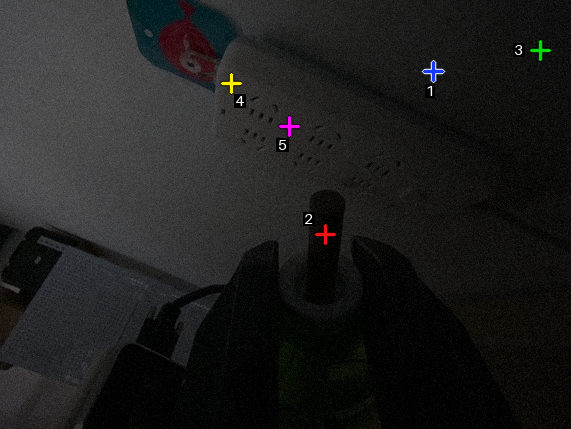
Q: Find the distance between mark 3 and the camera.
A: about 13.4 cm
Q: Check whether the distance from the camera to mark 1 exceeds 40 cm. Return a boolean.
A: false
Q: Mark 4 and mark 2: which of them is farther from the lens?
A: mark 4
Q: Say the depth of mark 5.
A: about 19.1 cm
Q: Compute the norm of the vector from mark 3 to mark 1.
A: about 4.1 cm
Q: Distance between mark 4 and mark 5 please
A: about 3.8 cm
